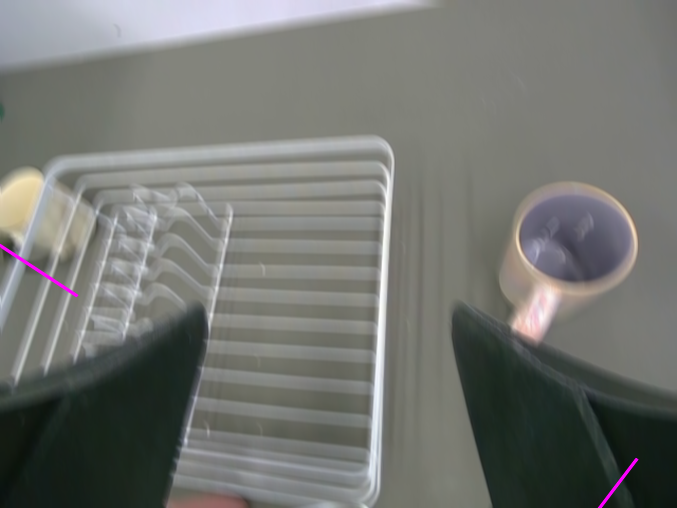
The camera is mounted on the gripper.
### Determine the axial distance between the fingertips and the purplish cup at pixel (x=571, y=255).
~0.181 metres

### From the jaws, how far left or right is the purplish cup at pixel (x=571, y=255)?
Right by 0.234 metres

